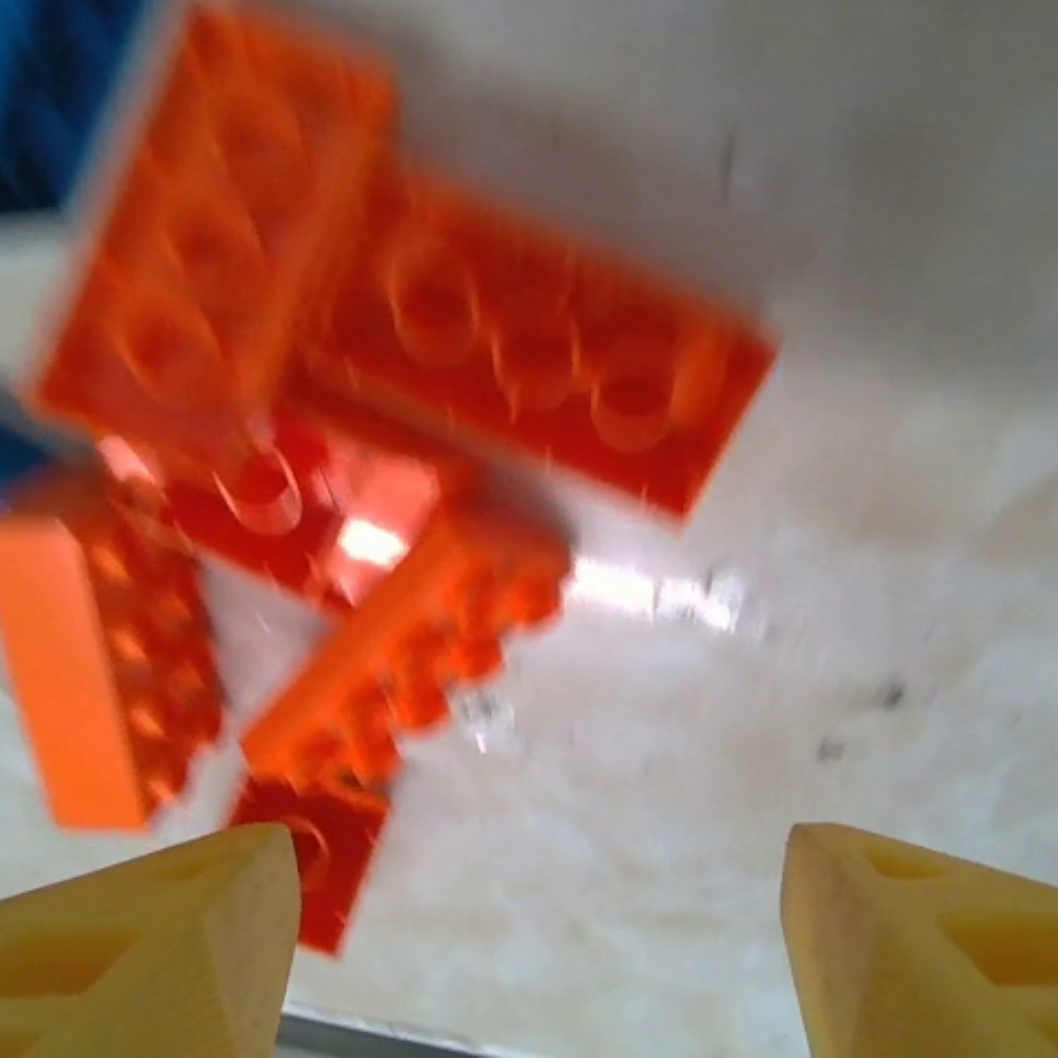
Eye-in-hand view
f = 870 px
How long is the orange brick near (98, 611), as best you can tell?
64 mm.
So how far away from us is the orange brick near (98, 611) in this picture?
142 mm.
